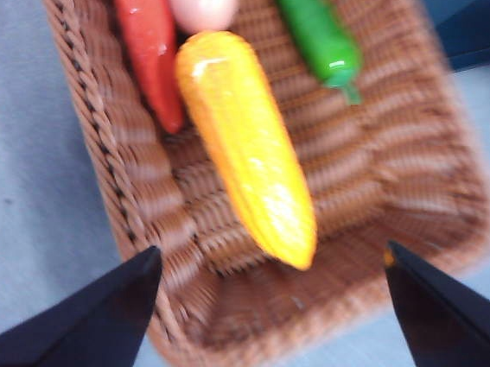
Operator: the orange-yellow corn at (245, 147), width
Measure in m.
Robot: 0.045 meters
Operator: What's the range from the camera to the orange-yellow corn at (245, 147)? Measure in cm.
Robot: Looks like 21.0 centimeters.
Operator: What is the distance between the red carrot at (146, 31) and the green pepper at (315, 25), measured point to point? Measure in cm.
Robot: Best guess: 10.2 centimeters.
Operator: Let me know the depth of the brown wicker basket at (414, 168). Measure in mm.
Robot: Maybe 250 millimeters.
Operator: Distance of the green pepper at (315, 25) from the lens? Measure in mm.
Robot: That's 248 millimeters.
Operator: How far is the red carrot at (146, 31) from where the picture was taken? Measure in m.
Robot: Roughly 0.224 meters.
